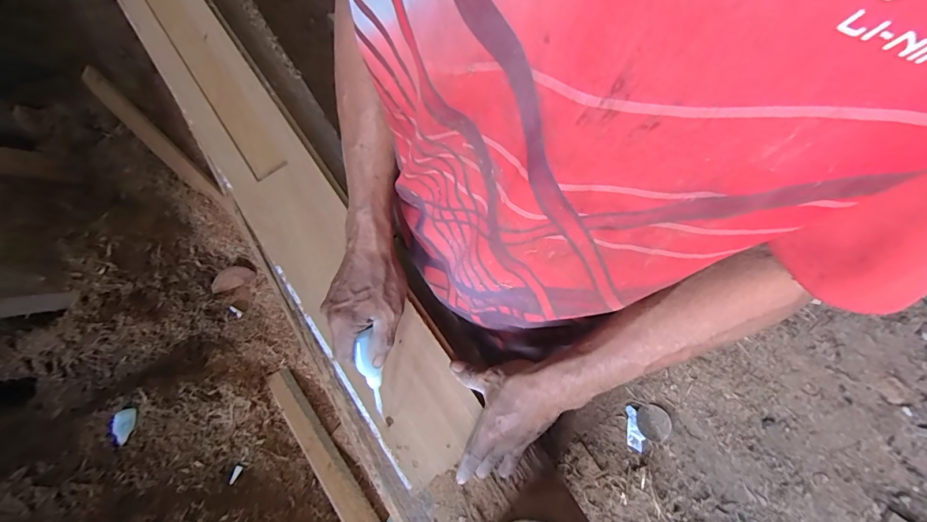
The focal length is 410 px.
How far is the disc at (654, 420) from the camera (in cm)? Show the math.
Edges: (654, 404), (654, 441)
True size ≈ 10.2 cm
Size in the image = 441 - 404 = 37 px
Distance = focal length * true size / size in the image = 410 * 10.2 / 37 = 113.0 cm
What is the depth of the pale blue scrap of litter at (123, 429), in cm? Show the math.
Edges: (135, 407), (116, 445)
True size ≈ 8.2 cm
Size in the image = sqrt((135 - 116)^2 + (445 - 407)^2) = 42 px
Distance = focal length * true size / size in the image = 410 * 8.2 / 42 = 80.0 cm
